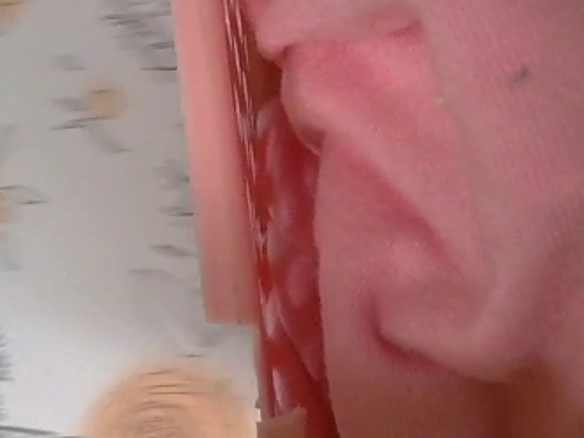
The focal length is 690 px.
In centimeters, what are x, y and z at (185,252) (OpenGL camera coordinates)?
(-2.6, -0.8, -16.9)

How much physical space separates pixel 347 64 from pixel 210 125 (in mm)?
19

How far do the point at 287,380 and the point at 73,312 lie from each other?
0.097m

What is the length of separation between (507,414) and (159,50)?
131 millimetres

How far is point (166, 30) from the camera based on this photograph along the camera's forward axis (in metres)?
0.180

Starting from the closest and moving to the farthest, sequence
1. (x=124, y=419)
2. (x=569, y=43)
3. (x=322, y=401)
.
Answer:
(x=569, y=43), (x=322, y=401), (x=124, y=419)

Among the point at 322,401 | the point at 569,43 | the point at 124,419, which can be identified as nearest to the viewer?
the point at 569,43

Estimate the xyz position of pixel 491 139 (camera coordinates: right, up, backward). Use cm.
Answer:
(2.0, 0.8, -7.1)

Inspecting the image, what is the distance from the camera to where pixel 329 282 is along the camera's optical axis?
0.087 meters

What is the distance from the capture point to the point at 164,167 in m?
0.173

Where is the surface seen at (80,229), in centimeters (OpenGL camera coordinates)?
(-5.3, -0.3, -17.1)

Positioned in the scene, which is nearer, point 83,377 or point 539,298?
point 539,298

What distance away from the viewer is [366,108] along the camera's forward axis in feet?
0.281

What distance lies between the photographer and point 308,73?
0.091m

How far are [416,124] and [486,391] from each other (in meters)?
0.033

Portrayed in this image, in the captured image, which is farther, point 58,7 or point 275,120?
point 58,7

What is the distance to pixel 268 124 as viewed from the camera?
10.0cm

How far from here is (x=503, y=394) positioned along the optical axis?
0.083m

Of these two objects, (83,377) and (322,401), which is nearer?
(322,401)

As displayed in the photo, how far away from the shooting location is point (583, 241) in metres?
0.069

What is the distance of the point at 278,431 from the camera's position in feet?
0.255
